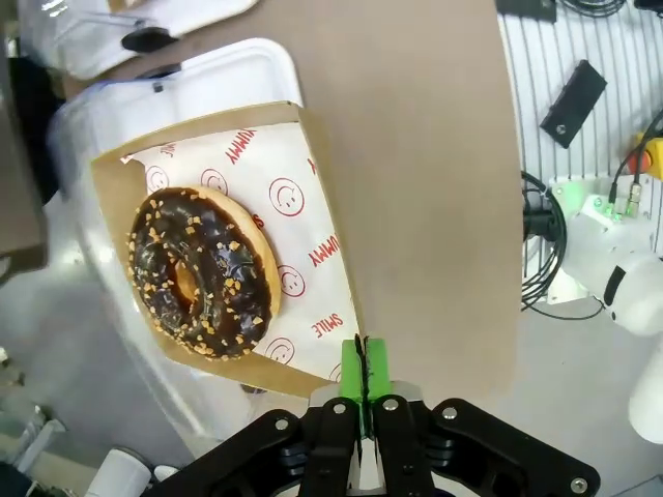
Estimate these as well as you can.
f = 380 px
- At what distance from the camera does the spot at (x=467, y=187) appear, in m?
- The spot at (x=467, y=187) sits about 0.432 metres away.
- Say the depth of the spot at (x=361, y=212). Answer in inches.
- Somewhere near 18.1 inches.
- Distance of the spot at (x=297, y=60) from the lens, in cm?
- The camera is 39.0 centimetres from the spot at (x=297, y=60).
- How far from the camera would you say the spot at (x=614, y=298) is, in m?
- The depth is 0.409 metres.
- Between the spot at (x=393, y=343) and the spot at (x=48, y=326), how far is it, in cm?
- About 238.3 centimetres apart.
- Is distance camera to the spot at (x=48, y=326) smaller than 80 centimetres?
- No
